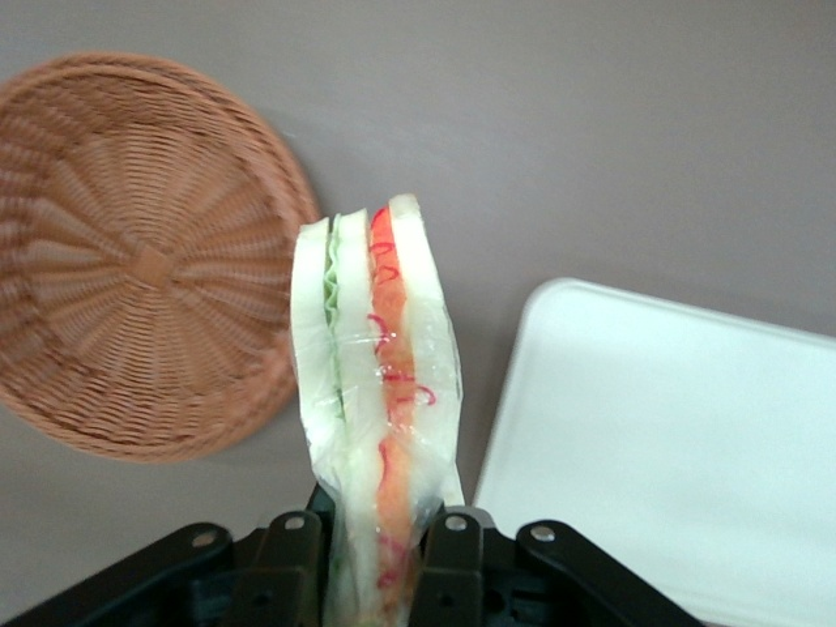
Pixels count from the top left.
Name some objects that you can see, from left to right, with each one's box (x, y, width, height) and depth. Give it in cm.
1. brown wicker basket: [0, 54, 317, 407]; 39.4 cm
2. white tray: [475, 280, 361, 347]; 42.8 cm

